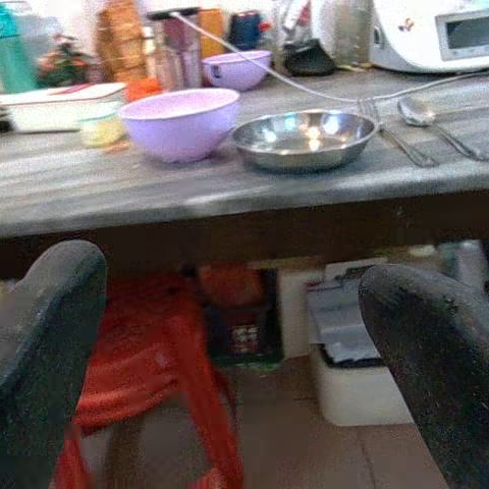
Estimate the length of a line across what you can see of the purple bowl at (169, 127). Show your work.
Real span ≈ 12.3 cm
Opposite edges: (128, 134), (236, 118)
Span in pixels = √((236 − 128)² + (134 − 118)²) = 109 px
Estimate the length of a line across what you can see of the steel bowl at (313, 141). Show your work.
Real span ≈ 14.2 cm
Opposite edges: (232, 141), (369, 141)
Span in pixels = 369 − 232 = 137 px
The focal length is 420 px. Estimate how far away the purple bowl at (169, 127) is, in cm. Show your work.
Distance from the camera = focal length × real span / span in pixels = 420 × 12.3 / 109 = 47.4 cm
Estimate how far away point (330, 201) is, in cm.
38.8
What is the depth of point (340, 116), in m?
0.482
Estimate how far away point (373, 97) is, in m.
0.651
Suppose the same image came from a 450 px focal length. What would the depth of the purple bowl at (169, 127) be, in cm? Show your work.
Distance from the camera = focal length × real span / span in pixels = 450 × 12.3 / 109 = 50.8 cm
